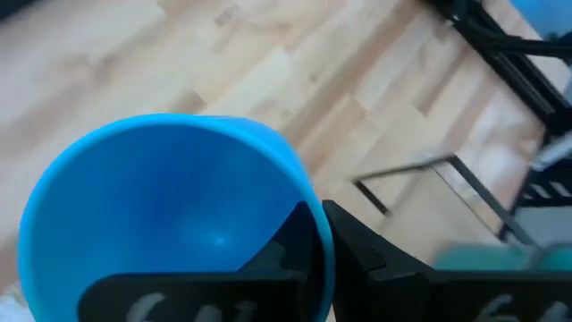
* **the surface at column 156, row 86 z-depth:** 15.0 inches
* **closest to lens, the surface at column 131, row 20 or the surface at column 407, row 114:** The surface at column 131, row 20
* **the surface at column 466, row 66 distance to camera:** 22.8 inches
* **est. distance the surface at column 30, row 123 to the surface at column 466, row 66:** 28.2 inches
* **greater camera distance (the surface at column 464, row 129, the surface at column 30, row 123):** The surface at column 464, row 129
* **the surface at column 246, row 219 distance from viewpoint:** 5.9 inches
